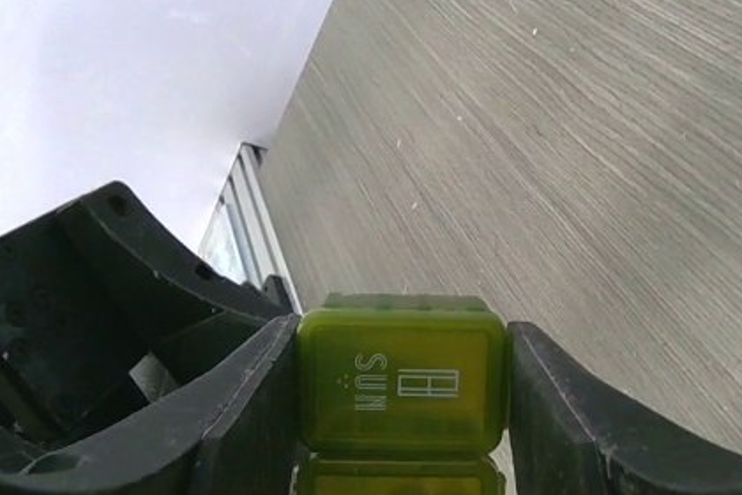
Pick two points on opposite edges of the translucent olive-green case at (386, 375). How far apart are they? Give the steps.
Real size ≈ 3.9 cm
Endpoints: (300, 373), (506, 378)
Size in pixels = √((506 - 300)² + (378 - 373)²) = 206 px
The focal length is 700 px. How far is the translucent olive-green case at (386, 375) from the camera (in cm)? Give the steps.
Depth = focal length · real size / size in pixels = 700 · 3.9 / 206 = 13.3 cm
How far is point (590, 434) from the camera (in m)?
0.08
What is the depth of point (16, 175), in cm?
70.0
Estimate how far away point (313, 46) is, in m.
0.66
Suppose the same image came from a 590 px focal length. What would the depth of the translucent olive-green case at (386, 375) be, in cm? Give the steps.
Depth = focal length · real size / size in pixels = 590 · 3.9 / 206 = 11.2 cm
